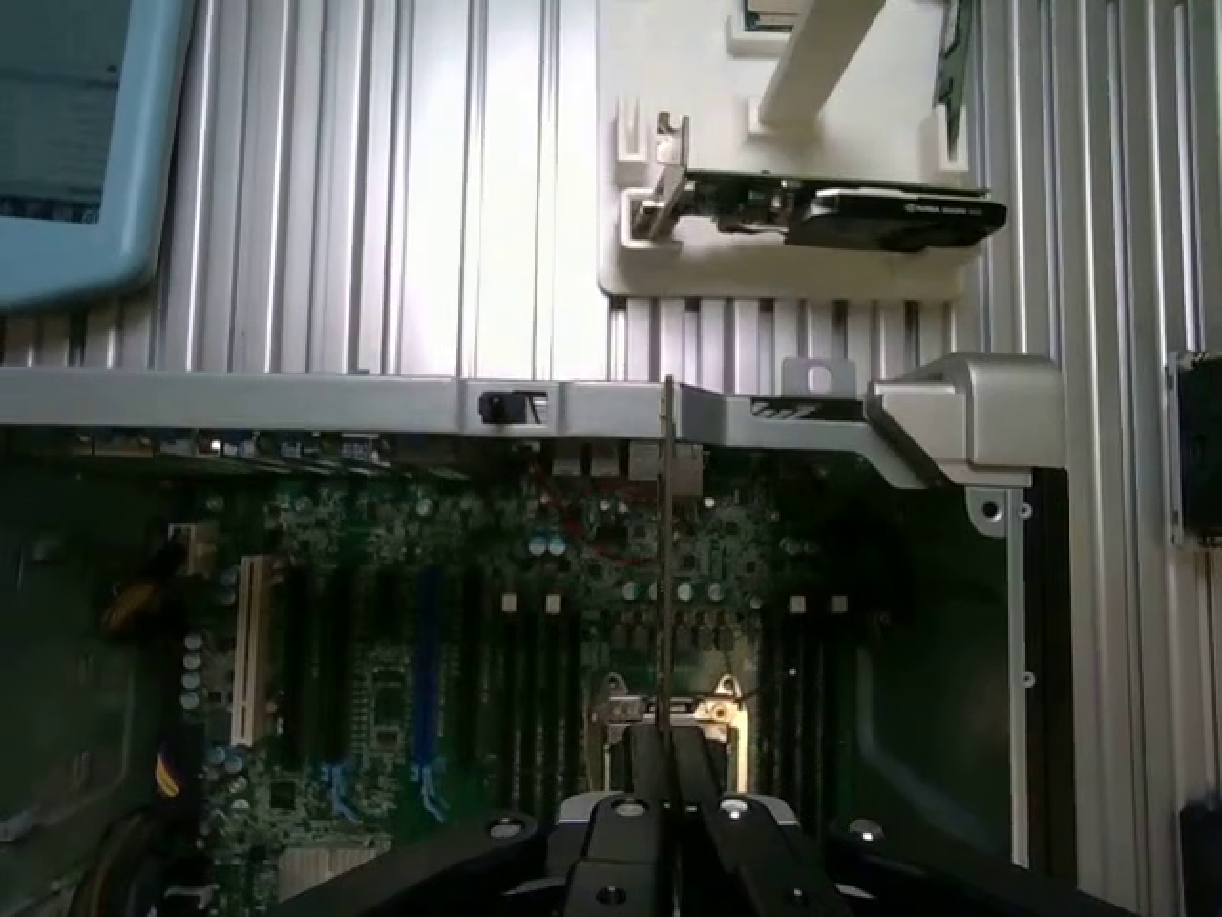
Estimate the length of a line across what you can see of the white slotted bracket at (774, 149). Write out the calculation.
True size: about 18.8 cm
Edges: (600, 149), (965, 149)
Apparent size = 965 - 600 = 365 px
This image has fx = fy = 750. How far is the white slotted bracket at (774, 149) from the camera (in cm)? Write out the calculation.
Depth = focal length * true size / apparent size = 750 * 18.8 / 365 = 38.6 cm
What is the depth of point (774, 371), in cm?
40.4
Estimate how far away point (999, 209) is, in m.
0.336
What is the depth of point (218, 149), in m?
0.394
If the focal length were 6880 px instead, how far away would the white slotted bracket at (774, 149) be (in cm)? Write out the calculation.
Depth = focal length * true size / apparent size = 6880 * 18.8 / 365 = 354.4 cm
